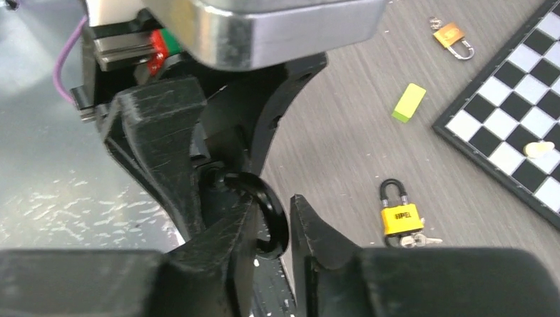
which is nearer, the spot at 523,16 or the spot at 188,65
=> the spot at 188,65
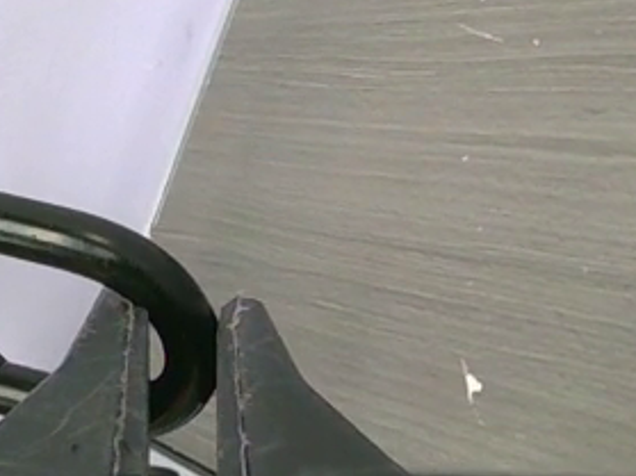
which is nearer, the spot at 144,242 or the spot at 584,201
=> the spot at 144,242
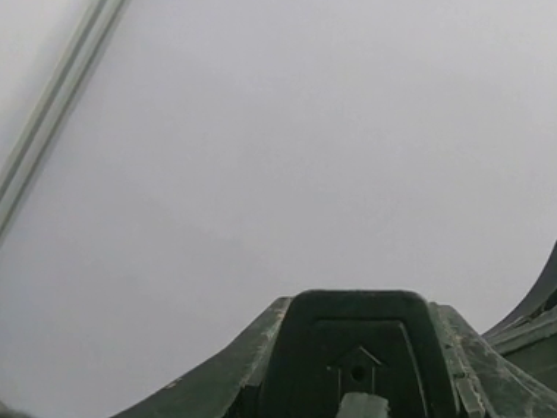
which is nearer, the spot at 110,304 or the spot at 428,316
=> the spot at 428,316
